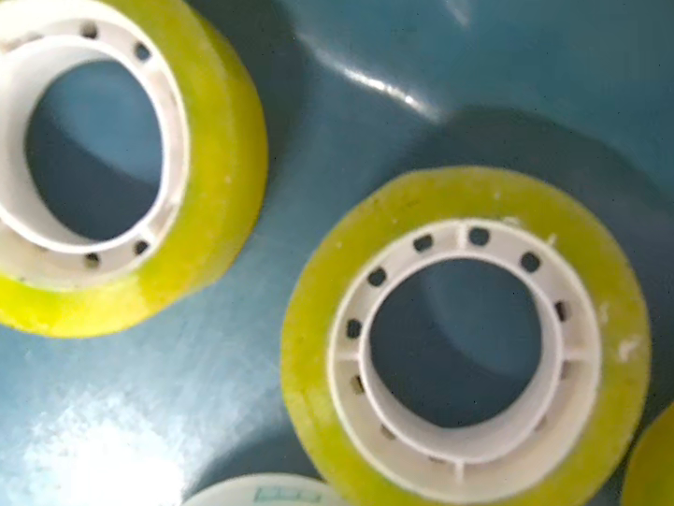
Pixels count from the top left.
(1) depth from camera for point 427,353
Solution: Looks like 0.098m.
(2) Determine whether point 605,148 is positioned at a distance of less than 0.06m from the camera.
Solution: Nope.
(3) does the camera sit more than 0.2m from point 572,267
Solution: Nope.
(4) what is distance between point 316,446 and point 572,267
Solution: Around 0.041m.
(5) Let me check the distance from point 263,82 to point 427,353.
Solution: My estimate is 0.046m.
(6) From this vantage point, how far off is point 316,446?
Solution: It's roughly 0.085m from the lens.
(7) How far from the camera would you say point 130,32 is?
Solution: Roughly 0.089m.
